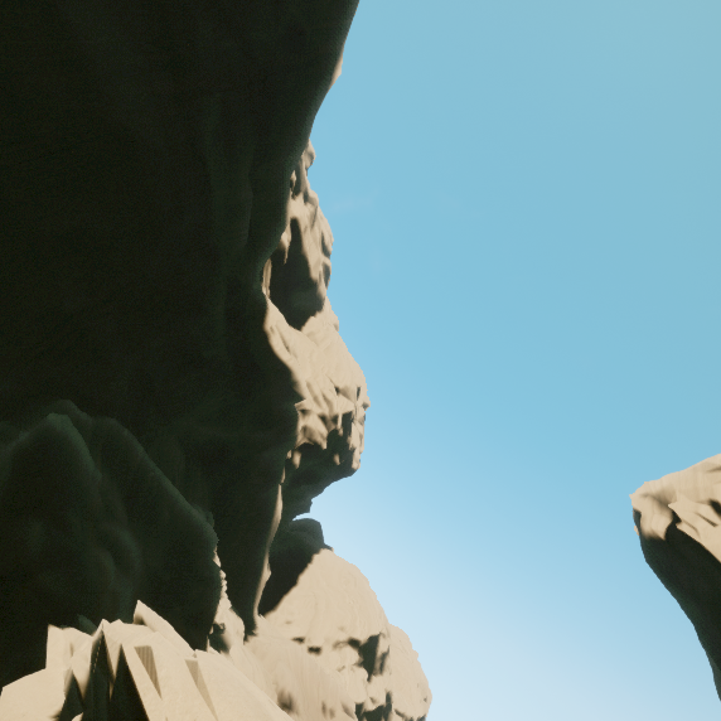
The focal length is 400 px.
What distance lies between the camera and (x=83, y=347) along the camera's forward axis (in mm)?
15515

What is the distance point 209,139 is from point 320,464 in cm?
3823

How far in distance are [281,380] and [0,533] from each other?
65.3 feet

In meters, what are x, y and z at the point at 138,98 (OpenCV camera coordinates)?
(-8.15, -9.54, 14.01)

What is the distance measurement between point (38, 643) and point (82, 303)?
11144 millimetres

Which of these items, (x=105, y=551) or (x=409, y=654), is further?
(x=409, y=654)

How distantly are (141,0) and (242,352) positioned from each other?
60.5 ft

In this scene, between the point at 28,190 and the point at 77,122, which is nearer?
the point at 28,190

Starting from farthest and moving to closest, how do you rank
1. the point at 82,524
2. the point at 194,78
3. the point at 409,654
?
the point at 409,654, the point at 194,78, the point at 82,524

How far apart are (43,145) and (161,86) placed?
4502 mm

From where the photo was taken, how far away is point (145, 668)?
4084 millimetres

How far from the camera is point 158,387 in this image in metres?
21.6

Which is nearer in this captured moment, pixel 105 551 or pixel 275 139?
pixel 105 551

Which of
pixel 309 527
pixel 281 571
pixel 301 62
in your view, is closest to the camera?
pixel 301 62

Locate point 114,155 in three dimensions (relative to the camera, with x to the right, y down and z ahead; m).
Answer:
(-9.24, -7.65, 14.40)

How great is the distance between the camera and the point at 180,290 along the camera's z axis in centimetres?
1964

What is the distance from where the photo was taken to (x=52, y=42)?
11.9 m

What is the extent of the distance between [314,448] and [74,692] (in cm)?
3706

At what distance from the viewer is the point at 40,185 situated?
12.7m

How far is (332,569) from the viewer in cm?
4766

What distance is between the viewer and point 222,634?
70.9ft

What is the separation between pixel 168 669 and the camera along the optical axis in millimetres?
4052

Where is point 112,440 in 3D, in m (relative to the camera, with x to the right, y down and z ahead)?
(-9.78, 3.11, 15.62)
